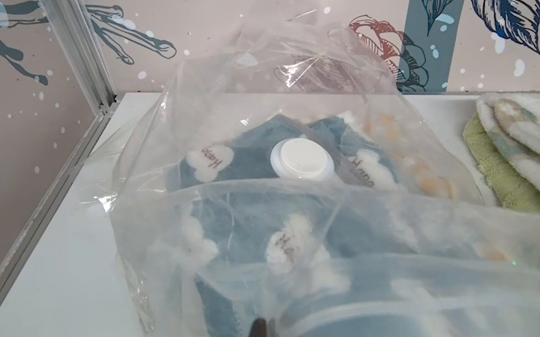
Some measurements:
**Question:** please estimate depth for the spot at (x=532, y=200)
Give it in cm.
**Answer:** 40.1 cm, roughly.

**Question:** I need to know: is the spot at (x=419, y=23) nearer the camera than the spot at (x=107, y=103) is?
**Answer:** yes

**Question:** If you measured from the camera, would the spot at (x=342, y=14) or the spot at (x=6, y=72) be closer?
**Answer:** I'd say the spot at (x=6, y=72).

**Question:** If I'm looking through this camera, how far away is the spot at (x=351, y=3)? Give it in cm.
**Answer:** Close to 53.9 cm.

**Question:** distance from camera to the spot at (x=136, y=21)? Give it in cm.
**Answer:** Roughly 57.8 cm from the viewpoint.

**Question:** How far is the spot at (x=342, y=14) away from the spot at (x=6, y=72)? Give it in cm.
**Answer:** roughly 49.9 cm

